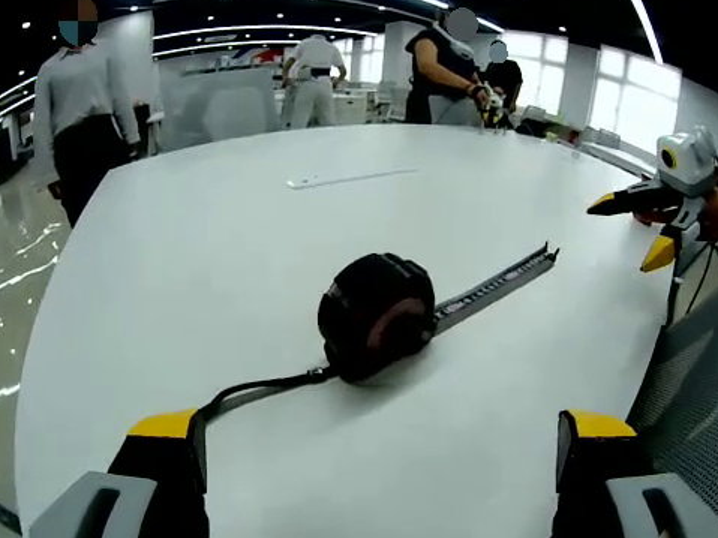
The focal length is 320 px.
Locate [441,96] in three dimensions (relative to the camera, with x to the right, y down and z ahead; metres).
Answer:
(0.398, -0.883, 1.404)

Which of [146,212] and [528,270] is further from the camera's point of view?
[146,212]

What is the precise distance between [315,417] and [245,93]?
120.7 cm

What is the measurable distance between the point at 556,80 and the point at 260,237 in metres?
6.384

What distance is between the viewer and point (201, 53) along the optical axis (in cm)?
500.3

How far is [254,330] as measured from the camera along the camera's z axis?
0.908ft

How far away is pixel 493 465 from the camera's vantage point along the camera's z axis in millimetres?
174

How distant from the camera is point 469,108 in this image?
1469mm

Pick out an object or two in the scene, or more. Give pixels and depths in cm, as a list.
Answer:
- case (375, 315): 19.6 cm

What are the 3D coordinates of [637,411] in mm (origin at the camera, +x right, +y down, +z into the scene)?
(252, 135, 184)

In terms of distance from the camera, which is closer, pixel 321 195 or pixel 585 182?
pixel 321 195

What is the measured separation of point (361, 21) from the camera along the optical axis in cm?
524.8

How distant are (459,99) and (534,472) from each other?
1687 mm

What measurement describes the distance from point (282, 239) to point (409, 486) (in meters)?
0.334

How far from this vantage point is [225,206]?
51.0 cm

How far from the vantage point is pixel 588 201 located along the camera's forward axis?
2.224ft

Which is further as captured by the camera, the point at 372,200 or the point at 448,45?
the point at 448,45

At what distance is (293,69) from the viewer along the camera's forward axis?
2251 millimetres
